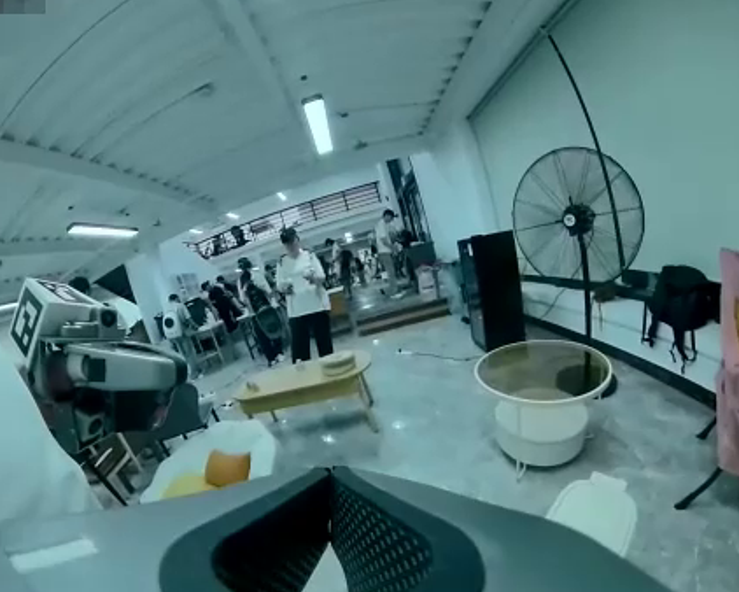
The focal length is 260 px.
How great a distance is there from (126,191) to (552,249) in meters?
4.529

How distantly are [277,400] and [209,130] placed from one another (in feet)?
9.383

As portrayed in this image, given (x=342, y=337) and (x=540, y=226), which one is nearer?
(x=540, y=226)

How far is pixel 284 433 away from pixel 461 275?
9.078 ft

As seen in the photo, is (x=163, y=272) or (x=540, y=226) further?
(x=163, y=272)

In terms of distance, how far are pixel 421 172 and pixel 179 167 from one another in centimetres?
387.0

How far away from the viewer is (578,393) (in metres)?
1.114

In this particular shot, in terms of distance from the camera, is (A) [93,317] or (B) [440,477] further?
(B) [440,477]

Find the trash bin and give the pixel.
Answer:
(592, 515)

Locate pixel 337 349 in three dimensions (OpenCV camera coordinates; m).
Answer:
(-0.465, 0.770, 3.754)

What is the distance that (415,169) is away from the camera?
15.774 feet

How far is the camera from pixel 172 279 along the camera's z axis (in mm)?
4577

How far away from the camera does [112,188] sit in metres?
2.351

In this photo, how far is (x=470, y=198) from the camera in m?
3.586

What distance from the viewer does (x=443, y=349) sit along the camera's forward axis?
277.7cm

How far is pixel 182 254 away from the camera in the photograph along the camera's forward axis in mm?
4610

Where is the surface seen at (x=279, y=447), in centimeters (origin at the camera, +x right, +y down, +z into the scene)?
(-43.3, 73.4, 110.2)

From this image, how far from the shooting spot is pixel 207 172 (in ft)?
10.570
